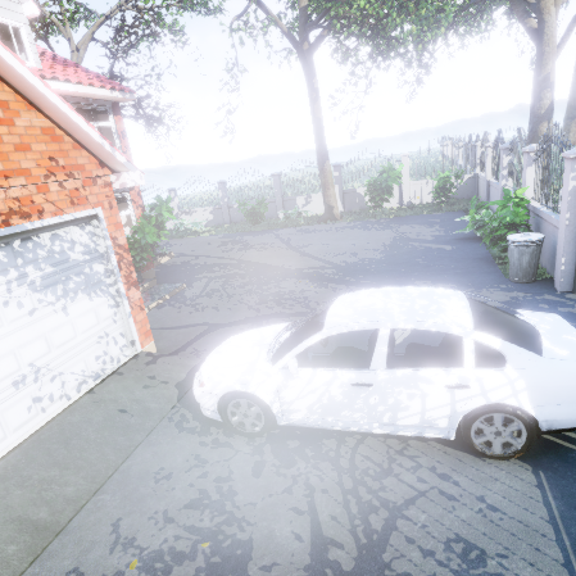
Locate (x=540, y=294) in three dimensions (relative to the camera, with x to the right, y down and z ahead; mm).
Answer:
(4889, 157, 8212)

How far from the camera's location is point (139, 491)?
4.34m

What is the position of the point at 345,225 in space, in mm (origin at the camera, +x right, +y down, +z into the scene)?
(2552, -2767, 18851)

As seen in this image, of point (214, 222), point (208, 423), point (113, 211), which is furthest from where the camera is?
point (214, 222)

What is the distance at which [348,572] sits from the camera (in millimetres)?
3207

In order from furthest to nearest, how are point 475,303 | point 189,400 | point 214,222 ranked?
point 214,222, point 475,303, point 189,400

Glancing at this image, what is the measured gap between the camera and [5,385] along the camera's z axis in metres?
4.91

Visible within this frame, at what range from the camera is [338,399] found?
14.7 feet

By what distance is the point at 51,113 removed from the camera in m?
5.63

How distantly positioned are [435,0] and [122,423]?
13.5m

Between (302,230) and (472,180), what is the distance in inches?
332

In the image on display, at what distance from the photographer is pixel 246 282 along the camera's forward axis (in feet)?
39.0

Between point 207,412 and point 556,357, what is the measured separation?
12.8ft

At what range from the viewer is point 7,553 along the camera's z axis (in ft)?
11.9

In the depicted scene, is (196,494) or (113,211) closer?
(196,494)

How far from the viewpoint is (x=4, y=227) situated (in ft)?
16.2

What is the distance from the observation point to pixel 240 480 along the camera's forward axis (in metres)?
4.33

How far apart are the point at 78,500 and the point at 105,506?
1.14 feet

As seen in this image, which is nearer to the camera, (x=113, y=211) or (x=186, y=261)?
(x=113, y=211)

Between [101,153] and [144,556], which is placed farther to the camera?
[101,153]

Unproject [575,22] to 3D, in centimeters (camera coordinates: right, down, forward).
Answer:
(1073, -989, 1655)

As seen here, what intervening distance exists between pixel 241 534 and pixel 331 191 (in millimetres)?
17738

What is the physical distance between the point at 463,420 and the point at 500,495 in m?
0.73
